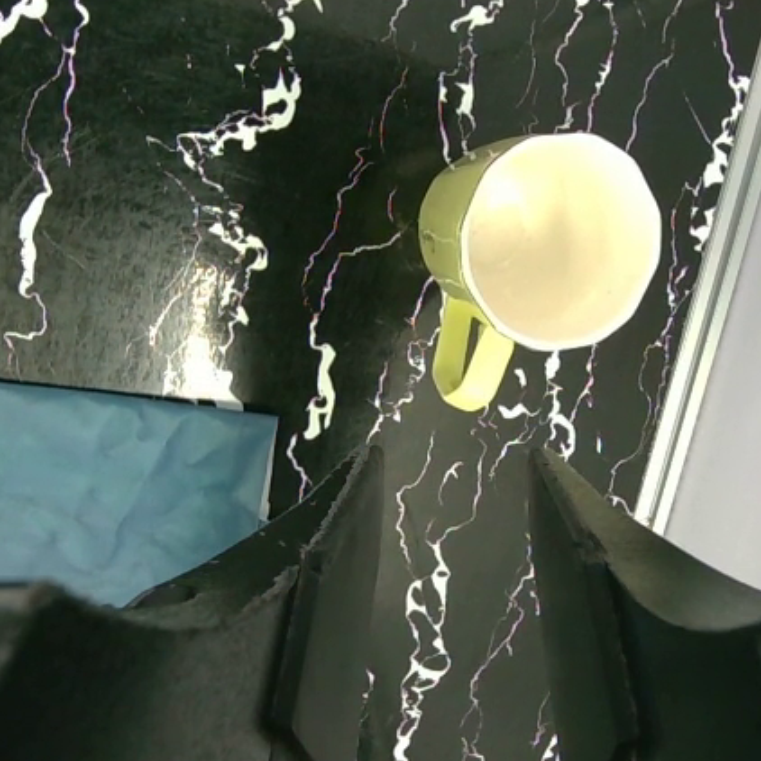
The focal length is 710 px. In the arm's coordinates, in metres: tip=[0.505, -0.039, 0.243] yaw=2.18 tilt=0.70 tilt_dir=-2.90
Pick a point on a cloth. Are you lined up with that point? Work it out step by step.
Cloth: at (96, 493)
Spot straight below the gripper: (328, 309)
Error right in the picture ≈ -0.120 m
Error up in the picture ≈ -0.086 m
Picture right, in the arm's axes = (cos(yaw), sin(yaw)) = (cos(2.18), sin(2.18)) = (-0.572, 0.820)
Picture up, in the arm's axes = (-sin(yaw), cos(yaw)) = (-0.820, -0.572)
Move = error right × picture right + error up × picture up = -0.120 × (-0.572, 0.820) + (-0.086) × (-0.820, -0.572) = (0.139, -0.049) m
Goal = tip + move = (0.505, -0.039) + (0.139, -0.049) = (0.644, -0.088) m
Length of the move = √(0.139² + (-0.049)²) = 0.147 m
Lined up (within 0.02 m)? 0.147 ≥ 0.02, so no
